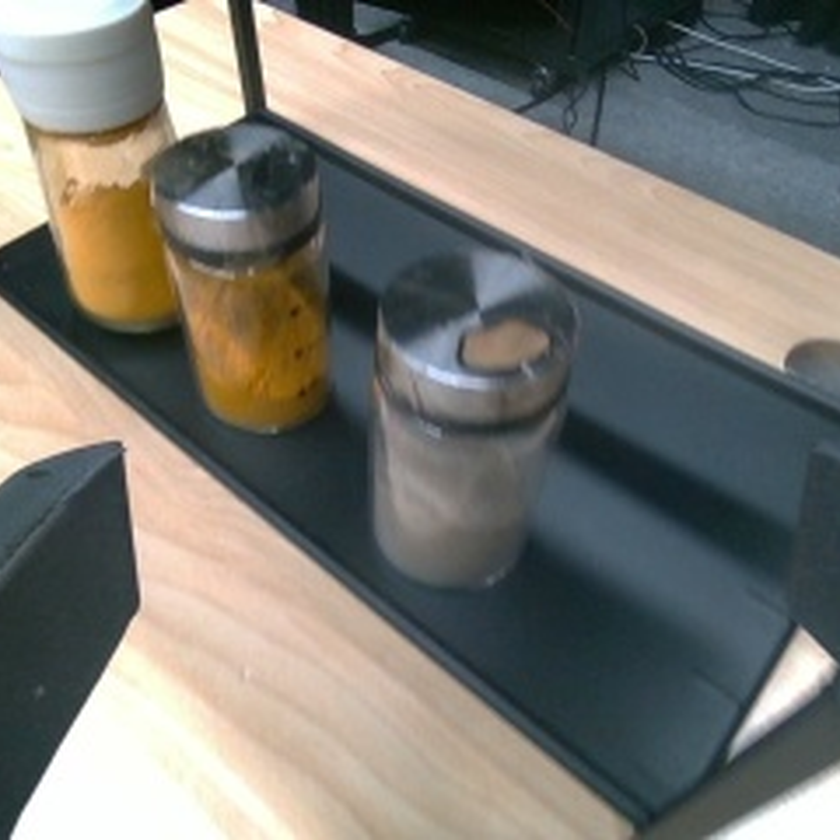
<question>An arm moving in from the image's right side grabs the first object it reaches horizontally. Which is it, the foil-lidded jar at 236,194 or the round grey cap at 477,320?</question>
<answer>the round grey cap</answer>
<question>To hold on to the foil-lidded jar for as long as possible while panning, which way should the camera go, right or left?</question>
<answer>left</answer>
